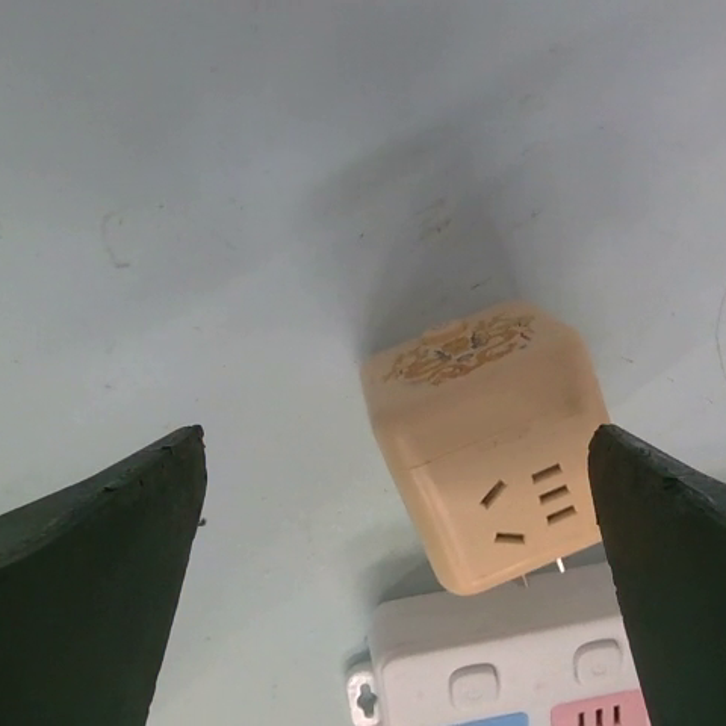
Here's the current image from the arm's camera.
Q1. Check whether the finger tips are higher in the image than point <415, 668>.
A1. yep

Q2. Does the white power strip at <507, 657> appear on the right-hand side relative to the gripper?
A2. yep

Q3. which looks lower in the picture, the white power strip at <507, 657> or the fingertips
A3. the white power strip at <507, 657>

